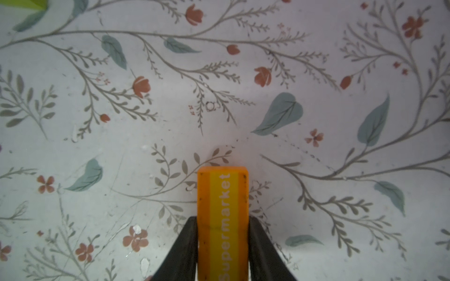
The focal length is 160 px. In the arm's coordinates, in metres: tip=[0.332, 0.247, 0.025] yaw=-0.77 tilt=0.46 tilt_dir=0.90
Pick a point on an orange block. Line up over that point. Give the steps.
Orange block: at (222, 183)
Going straight down, the gripper lands at: (221, 226)
Gap right in the picture ≈ 0.001 m
Gap up in the picture ≈ 0.026 m
Picture right, in the arm's axes = (cos(yaw), sin(yaw)) = (cos(-0.77), sin(-0.77)) = (0.718, -0.696)
Picture up, in the arm's axes = (-sin(yaw), cos(yaw)) = (0.696, 0.718)
Move = gap right × picture right + gap up × picture up = 0.001 × (0.718, -0.696) + 0.026 × (0.696, 0.718) = (0.019, 0.018) m
Goal = tip + move = (0.332, 0.247) + (0.019, 0.018) = (0.351, 0.265) m
Length of the move = √(0.019² + 0.018²) = 0.026 m
Lined up before moving (within 0.02 m)? 0.026 ≥ 0.02, so no
